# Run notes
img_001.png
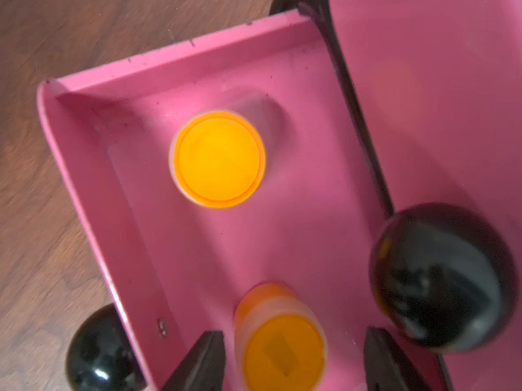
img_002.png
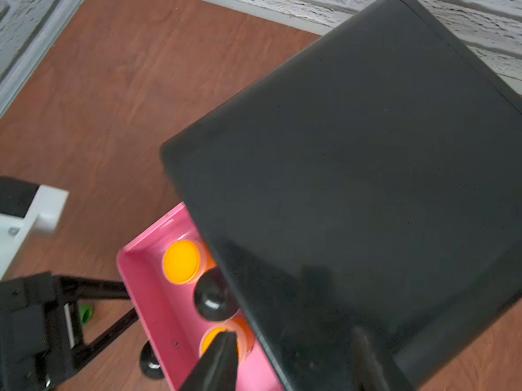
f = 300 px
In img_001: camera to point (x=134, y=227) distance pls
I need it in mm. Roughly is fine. Approx. 126mm
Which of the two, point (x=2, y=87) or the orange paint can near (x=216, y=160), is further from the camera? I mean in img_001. Point (x=2, y=87)
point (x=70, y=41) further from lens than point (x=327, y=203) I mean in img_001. Yes
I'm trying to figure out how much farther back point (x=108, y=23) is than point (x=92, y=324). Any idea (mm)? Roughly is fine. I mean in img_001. Approx. 76mm
